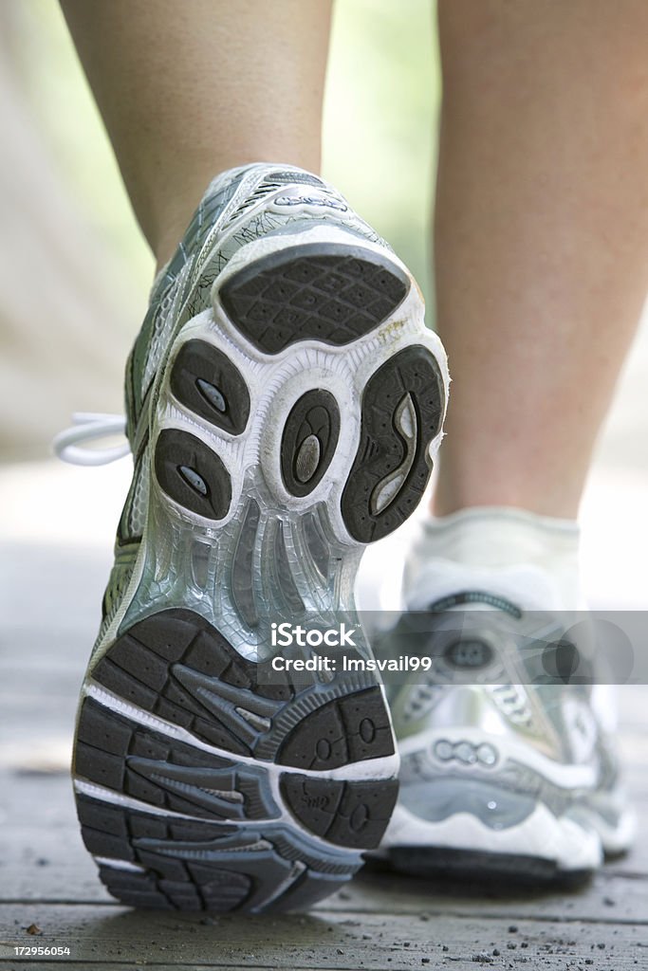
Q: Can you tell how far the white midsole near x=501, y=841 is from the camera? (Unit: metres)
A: Somewhere near 0.671 m.
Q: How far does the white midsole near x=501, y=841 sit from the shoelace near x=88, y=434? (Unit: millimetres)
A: About 234 mm.
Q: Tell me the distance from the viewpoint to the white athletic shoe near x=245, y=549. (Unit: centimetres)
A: 57.8 cm, roughly.
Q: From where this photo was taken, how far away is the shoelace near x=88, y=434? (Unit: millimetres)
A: I'd estimate 743 mm.
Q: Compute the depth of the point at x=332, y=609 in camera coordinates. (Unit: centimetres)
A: Around 58.5 cm.
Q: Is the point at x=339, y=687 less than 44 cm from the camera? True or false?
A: False
